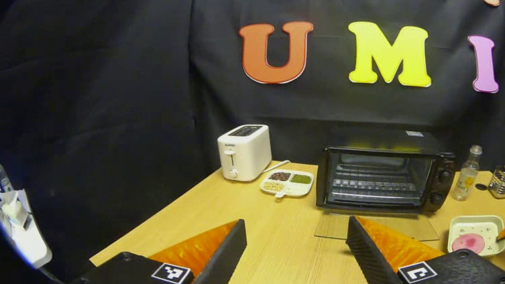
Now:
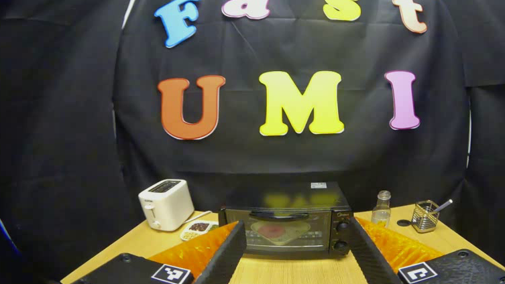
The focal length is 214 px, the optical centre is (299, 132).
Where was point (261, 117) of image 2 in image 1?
[351, 63]
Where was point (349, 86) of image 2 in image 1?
[435, 43]
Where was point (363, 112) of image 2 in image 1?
[448, 69]
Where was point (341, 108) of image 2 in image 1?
[429, 63]
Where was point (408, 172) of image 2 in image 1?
[483, 138]
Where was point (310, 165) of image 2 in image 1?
[397, 117]
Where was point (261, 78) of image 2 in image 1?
[350, 27]
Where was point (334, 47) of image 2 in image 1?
[419, 7]
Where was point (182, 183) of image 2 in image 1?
[263, 128]
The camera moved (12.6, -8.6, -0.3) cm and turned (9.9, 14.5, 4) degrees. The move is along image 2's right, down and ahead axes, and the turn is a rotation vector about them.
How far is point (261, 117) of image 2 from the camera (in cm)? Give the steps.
Match in image 1: (351, 63)
Lens distortion: too large to triangulate
Depth ~ 79.5 cm
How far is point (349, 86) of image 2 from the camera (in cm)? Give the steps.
Match in image 1: (435, 43)
Lens distortion: too large to triangulate
Depth ~ 82.7 cm
